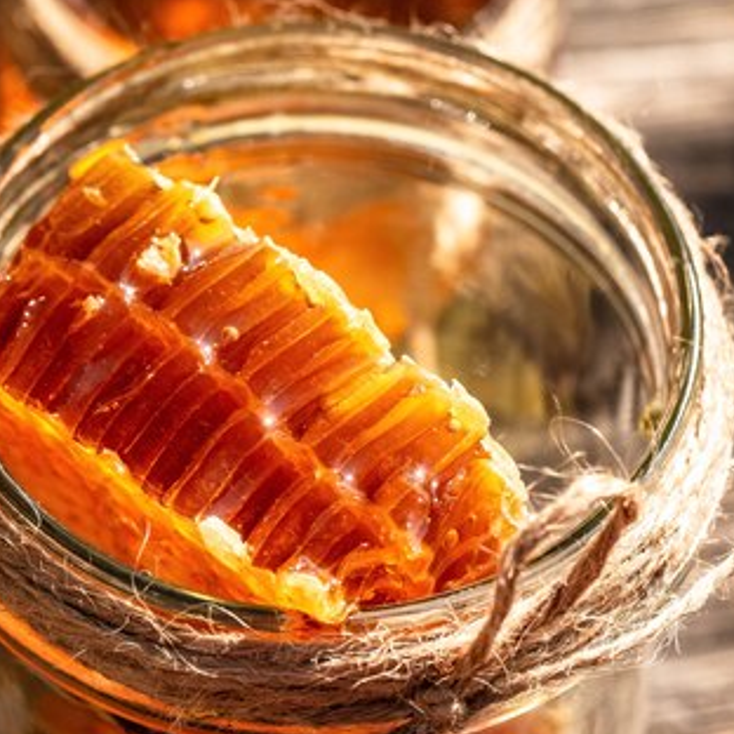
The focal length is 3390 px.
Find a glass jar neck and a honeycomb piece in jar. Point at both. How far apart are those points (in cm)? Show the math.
Glass jar neck: pixel (283, 109), depth: about 33.5 cm
Honeycomb piece in jar: pixel (222, 410), depth: about 29.1 cm
Gap across the image: about 3.0 cm
Depth gap = 33.5 - 29.1 = 4.4 cm
Total distance = sqrt(gap across the image^2 + depth gap^2) = sqrt(3.0^2 + 4.4^2) = 5.3 cm
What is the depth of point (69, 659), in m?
0.297
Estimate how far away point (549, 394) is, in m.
0.342
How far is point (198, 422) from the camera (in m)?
0.291
